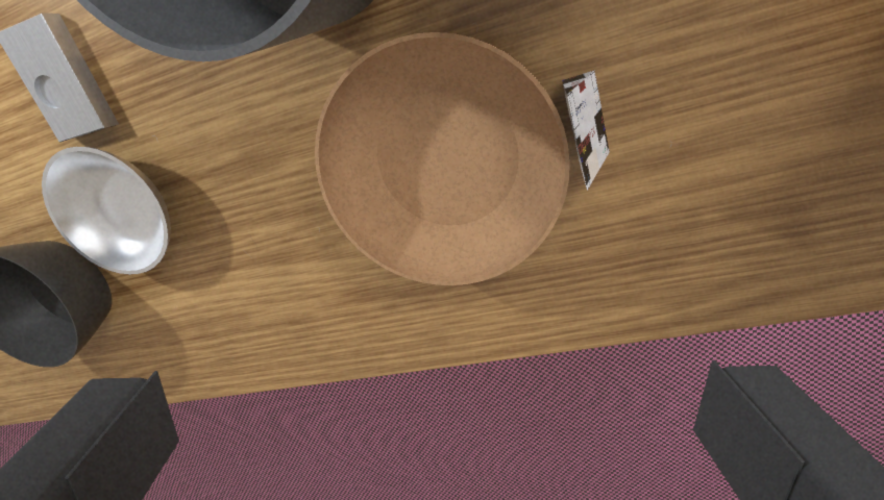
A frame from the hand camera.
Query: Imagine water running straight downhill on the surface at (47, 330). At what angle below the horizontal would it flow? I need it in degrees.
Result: 73
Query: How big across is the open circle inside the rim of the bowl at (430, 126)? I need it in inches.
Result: 5
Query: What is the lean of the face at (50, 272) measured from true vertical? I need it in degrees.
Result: 10
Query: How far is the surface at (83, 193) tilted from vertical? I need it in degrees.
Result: 54
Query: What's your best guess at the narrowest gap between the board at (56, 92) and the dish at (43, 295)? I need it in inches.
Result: 4
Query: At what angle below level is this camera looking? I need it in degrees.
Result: 62
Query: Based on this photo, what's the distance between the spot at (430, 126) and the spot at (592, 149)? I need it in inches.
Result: 4
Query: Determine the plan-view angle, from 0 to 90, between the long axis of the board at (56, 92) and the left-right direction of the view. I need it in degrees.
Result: 74
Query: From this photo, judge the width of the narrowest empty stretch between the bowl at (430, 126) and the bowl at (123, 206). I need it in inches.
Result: 5
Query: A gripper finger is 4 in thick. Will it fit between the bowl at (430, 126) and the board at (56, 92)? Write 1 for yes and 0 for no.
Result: 1
